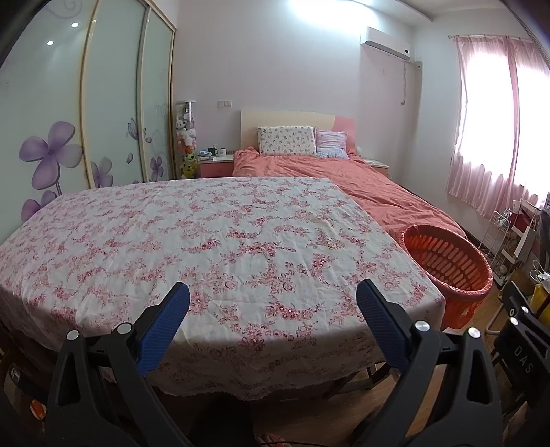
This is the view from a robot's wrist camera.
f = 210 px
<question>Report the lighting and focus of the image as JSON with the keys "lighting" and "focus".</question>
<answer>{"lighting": "bright daylight from the window on the right, which is overexposed", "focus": "mostly sharp"}</answer>
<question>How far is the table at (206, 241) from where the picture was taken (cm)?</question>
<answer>I'd say 36.2 centimetres.</answer>
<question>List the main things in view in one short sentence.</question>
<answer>There is a floral tablecloth on a table, a bed with pillows, an orange-red basin, an air conditioner, curtains, sliding doors with purple flowers, and black gripper fingers.</answer>
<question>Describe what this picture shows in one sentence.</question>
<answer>A bedroom with a large cloth-covered table in front of a bed, a window with pink curtains on the right, and black gripper fingers along the bottom edge.</answer>
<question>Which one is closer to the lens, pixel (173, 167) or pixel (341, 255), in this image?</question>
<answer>Pixel (341, 255).</answer>
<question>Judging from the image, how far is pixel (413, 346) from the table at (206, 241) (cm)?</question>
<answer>I'd say 34.9 centimetres.</answer>
